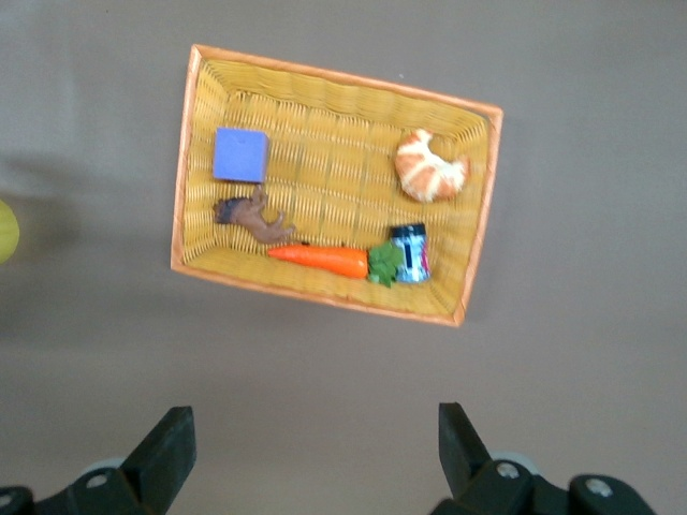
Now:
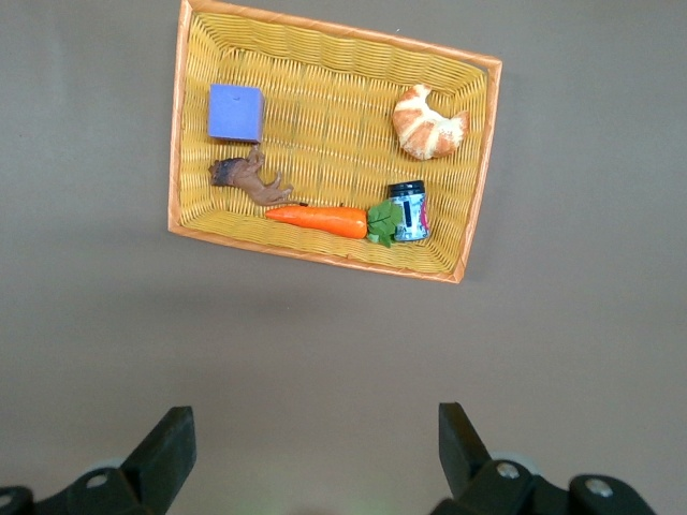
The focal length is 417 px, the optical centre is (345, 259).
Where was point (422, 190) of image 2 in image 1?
[423, 232]
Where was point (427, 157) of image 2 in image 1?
[429, 200]
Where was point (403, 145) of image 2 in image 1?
[404, 187]
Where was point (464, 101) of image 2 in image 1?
[465, 146]
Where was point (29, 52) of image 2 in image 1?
[44, 92]
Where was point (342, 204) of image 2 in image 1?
[344, 243]
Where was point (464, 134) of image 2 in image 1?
[465, 179]
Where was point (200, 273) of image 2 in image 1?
[201, 308]
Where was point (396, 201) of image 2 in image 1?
[397, 242]
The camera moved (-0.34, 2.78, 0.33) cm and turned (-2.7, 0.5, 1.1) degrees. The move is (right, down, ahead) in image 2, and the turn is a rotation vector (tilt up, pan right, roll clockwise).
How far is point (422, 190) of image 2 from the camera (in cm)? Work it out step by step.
Match in image 1: (423, 232)
Lens distortion: small
With the camera's turn undone = (423, 232) rotated by (2.7, -0.5, -1.1) degrees = (419, 211)
Shift in y = 211 − 190 = 21 px
Pixels from centre = 211 − 259 = -48 px
Depth = (focal length × move down − pixels from centre × move ahead) / shift = (417 × 2.78 − (-48) × 0.33) / 21 = (1159.26 − (-15.84)) / 21 = 1175.1 / 21 = 56.0 cm
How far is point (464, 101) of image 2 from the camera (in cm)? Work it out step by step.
Match in image 1: (465, 146)
Lens distortion: small
With the camera's turn undone = (465, 146) rotated by (2.7, -0.5, -1.1) degrees = (460, 123)
Shift in y = 123 − 101 = 22 px
Pixels from centre = 123 − 259 = -136 px
Depth = (focal length × move down − pixels from centre × move ahead) / shift = (417 × 2.78 − (-136) × 0.33) / 22 = (1159.26 − (-44.88)) / 22 = 1204.14 / 22 = 54.7 cm
